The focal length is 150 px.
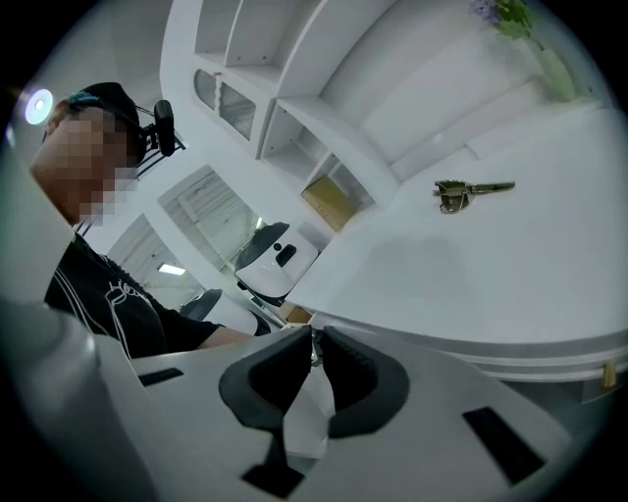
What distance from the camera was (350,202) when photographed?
705 mm

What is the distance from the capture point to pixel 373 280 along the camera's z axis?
25.3 cm

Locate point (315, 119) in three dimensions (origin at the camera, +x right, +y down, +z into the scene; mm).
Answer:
(3, -440, 392)

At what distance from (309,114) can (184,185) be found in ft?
6.82

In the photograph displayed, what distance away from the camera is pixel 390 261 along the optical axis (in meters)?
0.26

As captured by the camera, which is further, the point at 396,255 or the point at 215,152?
the point at 215,152

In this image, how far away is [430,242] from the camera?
20.3 centimetres

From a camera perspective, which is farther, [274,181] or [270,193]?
[270,193]

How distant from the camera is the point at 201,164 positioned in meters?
1.54

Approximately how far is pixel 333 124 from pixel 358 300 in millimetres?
574

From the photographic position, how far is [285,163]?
0.64 metres

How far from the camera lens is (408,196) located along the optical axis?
38.9 centimetres

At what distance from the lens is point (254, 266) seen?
91.0 cm

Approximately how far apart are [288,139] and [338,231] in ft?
1.72

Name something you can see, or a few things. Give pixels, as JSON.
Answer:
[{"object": "key", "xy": [468, 190]}]

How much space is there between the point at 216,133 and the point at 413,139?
1.68m

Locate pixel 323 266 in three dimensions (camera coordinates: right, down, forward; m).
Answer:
(0.030, 0.048, 0.503)

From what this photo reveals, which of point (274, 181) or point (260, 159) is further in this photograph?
point (274, 181)
